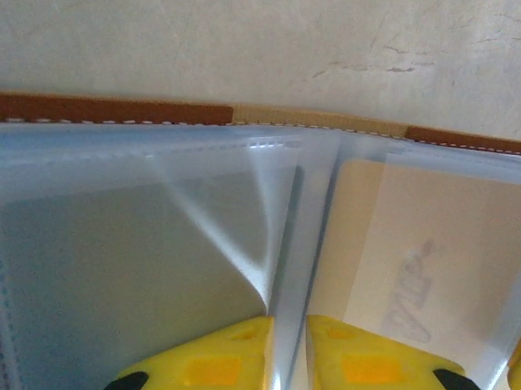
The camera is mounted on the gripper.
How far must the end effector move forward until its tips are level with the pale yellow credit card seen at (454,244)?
0.016 metres.

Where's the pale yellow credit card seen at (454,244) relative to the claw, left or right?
Right.

